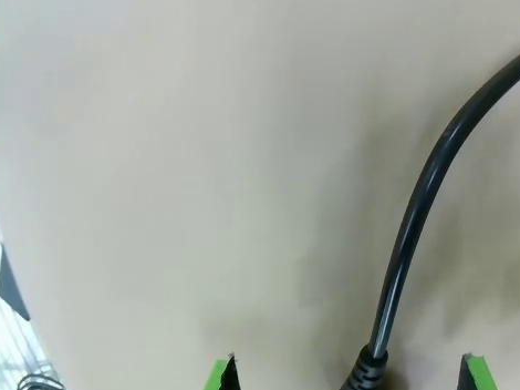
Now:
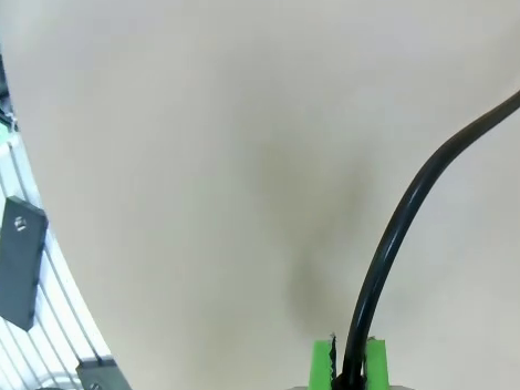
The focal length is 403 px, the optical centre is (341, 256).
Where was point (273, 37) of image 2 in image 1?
[241, 92]
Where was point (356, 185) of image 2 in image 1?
[336, 311]
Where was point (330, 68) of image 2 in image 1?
[316, 148]
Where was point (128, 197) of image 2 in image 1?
[77, 268]
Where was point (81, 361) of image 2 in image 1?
hidden
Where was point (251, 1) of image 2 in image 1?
[216, 36]
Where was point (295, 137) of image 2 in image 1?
[261, 239]
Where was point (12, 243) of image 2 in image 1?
hidden
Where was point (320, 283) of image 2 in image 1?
out of view
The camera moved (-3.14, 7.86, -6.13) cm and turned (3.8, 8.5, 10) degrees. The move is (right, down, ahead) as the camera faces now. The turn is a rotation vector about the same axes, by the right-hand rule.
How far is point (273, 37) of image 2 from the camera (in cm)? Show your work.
Same point in image 1: (241, 92)
Lens distortion: too large to triangulate
Depth ~ 20.1 cm
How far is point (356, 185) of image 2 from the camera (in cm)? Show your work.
Same point in image 1: (336, 311)
Lens distortion: small
With the camera's turn undone = (336, 311) rotated by (-3.8, -8.5, -10) degrees = (288, 345)
Shift in y = 345 - 185 = 160 px
Pixels from centre = 345 - 256 = 89 px
Depth = (focal length * move down - pixels from centre * move ahead) / shift = (403 * 7.86 - 89 * (-6.13)) / 160 = (3167.58 - (-545.57)) / 160 = 3713.15 / 160 = 23.2 cm
